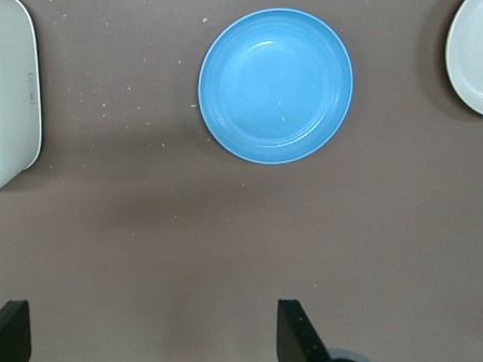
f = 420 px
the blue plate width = 19.6 centimeters
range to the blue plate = 55.1 centimeters
